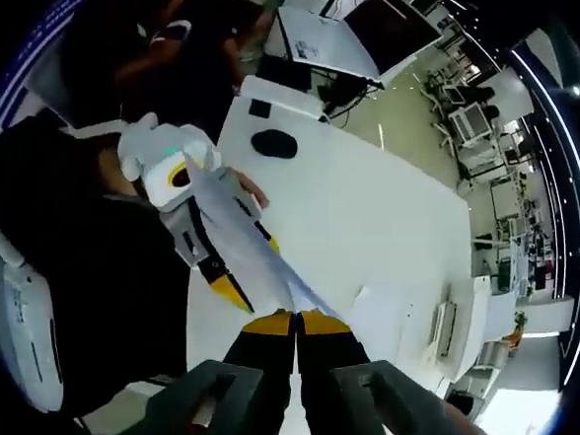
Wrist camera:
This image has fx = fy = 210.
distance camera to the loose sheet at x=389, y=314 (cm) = 48.2
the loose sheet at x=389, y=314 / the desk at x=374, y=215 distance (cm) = 28.0
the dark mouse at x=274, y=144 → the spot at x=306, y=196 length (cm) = 13.5
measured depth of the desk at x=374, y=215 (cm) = 51.8
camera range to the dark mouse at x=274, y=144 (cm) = 43.5
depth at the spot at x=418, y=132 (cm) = 215.5
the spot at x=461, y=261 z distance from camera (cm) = 69.4
